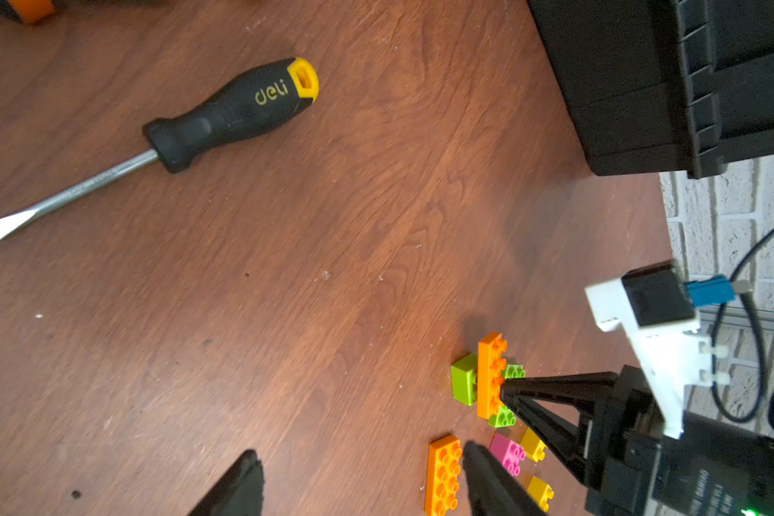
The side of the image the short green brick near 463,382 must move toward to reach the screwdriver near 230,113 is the left.
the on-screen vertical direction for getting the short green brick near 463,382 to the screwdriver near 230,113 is up
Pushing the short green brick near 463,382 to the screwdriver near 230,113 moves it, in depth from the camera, closer
